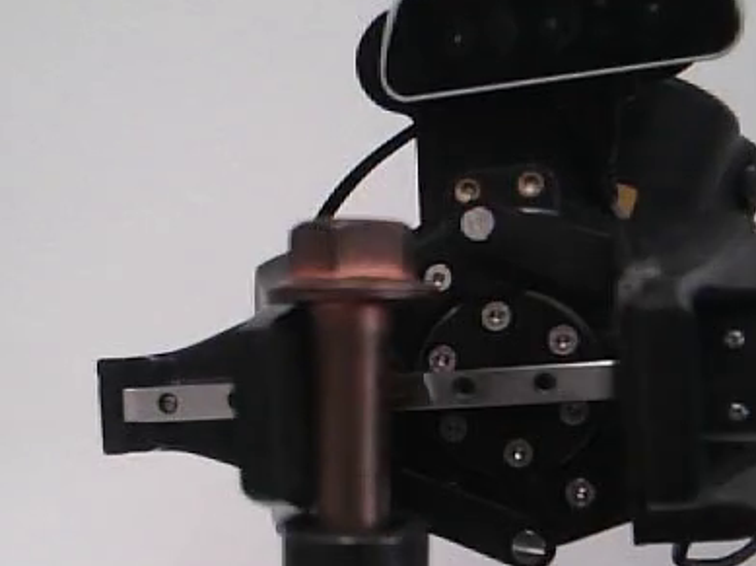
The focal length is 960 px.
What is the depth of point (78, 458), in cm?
74.6
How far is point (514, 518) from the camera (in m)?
0.166
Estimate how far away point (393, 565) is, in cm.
10.6
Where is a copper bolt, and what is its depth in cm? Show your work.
Pixel: (350, 267)
Edge pixels: (316, 475), (367, 220)
Apparent span = √((367 - 316)² + (475 - 220)²) = 260 px
Real span ≈ 3.0 cm
Distance from the camera = focal length · real span / apparent span = 960 · 3.0 / 260 = 11.1 cm
